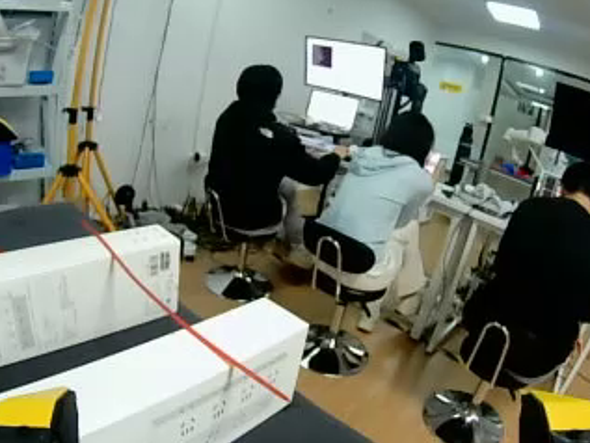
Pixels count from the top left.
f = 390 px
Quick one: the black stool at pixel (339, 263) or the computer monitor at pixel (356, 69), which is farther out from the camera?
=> The computer monitor is deeper.
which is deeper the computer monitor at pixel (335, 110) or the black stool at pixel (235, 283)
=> The more distant is the computer monitor.
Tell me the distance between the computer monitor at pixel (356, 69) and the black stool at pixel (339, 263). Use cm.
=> Estimated: 150.1 cm.
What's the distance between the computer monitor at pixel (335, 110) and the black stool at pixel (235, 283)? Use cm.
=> Best guess: 131.5 cm.
